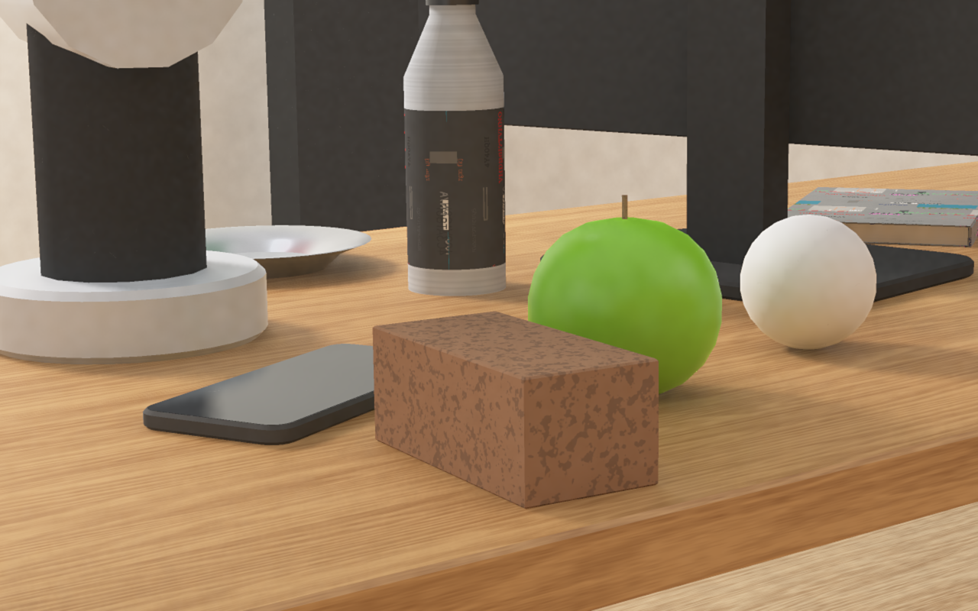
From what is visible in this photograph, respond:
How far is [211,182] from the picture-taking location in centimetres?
359.3

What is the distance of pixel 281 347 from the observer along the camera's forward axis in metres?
0.920

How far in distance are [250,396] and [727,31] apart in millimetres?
424

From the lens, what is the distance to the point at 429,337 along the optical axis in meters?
0.703

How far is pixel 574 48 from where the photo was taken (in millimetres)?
1185

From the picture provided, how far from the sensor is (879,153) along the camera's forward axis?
180.11 inches

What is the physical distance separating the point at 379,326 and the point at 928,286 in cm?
44.3

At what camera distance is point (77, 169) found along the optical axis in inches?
35.28

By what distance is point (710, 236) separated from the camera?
3.606ft

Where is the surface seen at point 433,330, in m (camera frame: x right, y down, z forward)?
(-0.021, 0.010, 0.716)

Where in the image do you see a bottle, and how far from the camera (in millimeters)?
(454, 157), 1040 millimeters

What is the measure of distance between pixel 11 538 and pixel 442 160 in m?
0.472

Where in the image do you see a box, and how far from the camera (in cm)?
(517, 406), 63.6 cm

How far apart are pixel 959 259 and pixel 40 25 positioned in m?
0.544

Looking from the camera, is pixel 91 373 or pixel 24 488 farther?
pixel 91 373

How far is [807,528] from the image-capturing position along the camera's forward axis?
26.93 inches

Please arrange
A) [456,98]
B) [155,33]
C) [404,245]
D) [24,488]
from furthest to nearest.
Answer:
[404,245]
[456,98]
[155,33]
[24,488]

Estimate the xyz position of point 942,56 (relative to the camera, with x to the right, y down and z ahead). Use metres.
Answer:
(0.245, -0.135, 1.009)

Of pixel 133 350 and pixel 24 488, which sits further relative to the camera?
pixel 133 350
